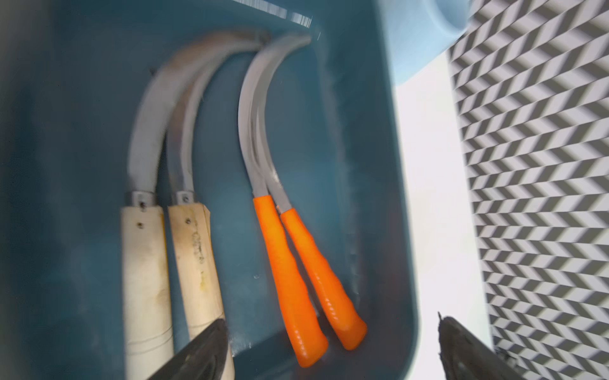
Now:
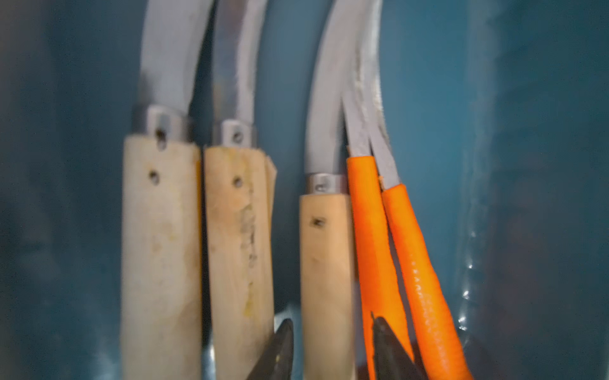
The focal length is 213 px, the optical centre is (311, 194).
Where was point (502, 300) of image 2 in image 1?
[369, 262]
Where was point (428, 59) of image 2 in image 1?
[295, 124]
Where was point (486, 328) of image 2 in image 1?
[365, 283]
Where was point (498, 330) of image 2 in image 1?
[370, 282]
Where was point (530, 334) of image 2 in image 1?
[382, 278]
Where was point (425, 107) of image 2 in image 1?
[298, 151]
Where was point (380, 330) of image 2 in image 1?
on the gripper
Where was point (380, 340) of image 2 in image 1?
on the gripper
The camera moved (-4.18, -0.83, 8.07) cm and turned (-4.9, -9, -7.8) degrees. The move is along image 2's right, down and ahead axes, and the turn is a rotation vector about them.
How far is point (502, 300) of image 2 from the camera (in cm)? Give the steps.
Same point in image 1: (369, 262)
Lens distortion: small, but non-square pixels can throw off triangulation
Depth ≈ 14.9 cm
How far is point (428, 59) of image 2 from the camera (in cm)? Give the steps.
Same point in image 1: (295, 124)
Lens distortion: small, but non-square pixels can throw off triangulation
Depth ≈ 12.6 cm
